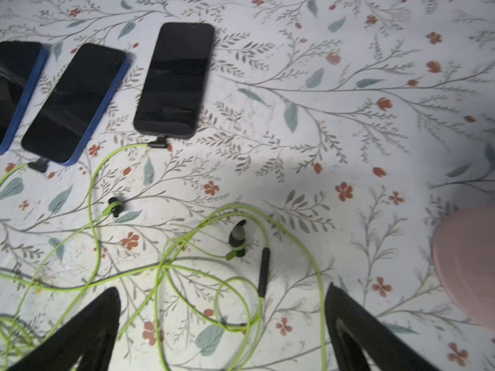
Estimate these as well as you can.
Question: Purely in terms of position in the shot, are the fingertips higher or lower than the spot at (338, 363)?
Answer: higher

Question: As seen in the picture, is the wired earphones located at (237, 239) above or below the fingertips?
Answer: above

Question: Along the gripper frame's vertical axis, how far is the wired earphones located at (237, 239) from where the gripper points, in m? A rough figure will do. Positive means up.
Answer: -0.03

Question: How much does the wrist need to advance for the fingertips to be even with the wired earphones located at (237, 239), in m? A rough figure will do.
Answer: 0.08

